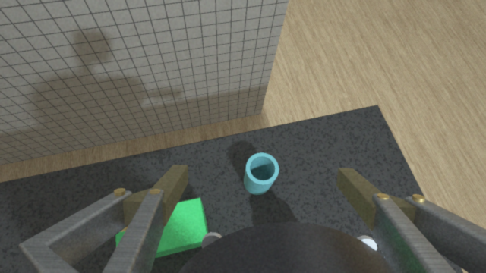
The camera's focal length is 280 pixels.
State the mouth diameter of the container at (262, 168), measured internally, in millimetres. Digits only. 26
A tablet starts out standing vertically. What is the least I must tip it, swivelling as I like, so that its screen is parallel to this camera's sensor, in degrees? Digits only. 65
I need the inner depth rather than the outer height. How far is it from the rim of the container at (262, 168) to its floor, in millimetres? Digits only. 47
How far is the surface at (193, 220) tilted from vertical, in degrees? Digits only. 90
